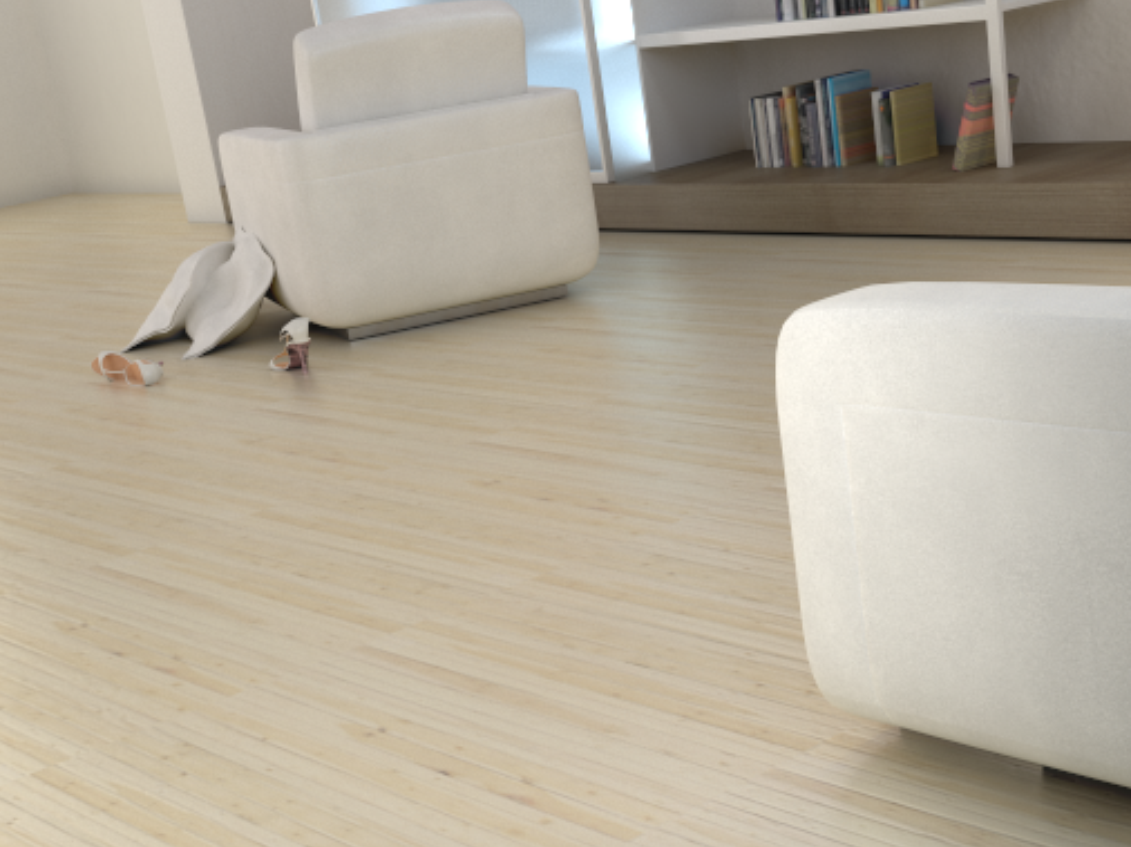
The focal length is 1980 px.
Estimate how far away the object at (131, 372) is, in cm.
550.7
